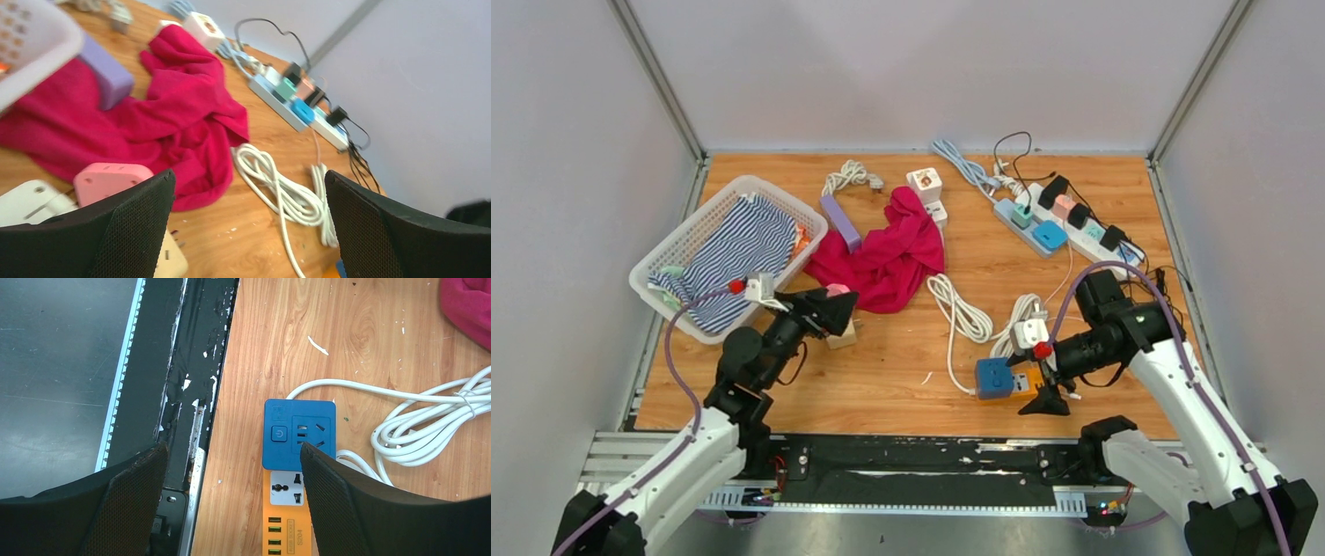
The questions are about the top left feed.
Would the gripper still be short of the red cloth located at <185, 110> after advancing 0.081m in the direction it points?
yes

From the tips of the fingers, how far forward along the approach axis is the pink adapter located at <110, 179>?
Something like 2.9cm.

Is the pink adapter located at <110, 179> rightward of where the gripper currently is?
no

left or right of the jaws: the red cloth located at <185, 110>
Left, judging by the image.

